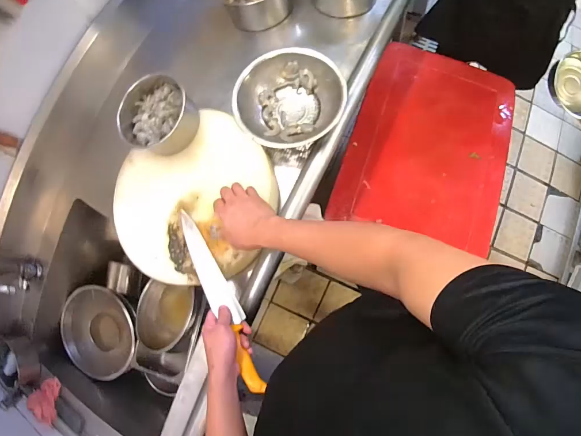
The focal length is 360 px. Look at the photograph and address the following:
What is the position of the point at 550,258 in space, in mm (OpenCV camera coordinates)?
(1171, 195, 1290)

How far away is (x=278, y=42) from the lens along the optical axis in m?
0.907

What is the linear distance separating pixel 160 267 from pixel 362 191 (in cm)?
56.6

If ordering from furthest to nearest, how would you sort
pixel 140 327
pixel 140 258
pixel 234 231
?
pixel 140 327
pixel 140 258
pixel 234 231

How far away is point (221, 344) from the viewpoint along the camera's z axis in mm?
551

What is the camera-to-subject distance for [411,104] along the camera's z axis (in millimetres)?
973

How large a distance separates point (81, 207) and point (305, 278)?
0.927m

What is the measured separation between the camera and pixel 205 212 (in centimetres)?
69.0

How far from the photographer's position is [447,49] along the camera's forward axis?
1.061 metres

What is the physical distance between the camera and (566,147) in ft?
4.428

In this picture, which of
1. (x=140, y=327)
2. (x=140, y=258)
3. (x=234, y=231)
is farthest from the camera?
(x=140, y=327)

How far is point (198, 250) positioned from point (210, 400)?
0.278 m

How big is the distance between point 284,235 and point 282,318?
1.088 m

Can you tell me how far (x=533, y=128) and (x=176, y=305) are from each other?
172.6cm

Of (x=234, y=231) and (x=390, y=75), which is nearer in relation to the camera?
(x=234, y=231)

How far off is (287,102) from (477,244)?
2.096ft

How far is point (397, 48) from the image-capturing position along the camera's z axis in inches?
41.71

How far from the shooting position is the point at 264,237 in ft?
1.788

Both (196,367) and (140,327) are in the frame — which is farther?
(140,327)

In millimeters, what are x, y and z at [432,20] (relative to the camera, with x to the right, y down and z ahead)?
(448, -655, 971)

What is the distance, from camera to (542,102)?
140.5cm

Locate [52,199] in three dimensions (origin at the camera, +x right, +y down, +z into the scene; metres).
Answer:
(-0.682, -0.048, 0.846)
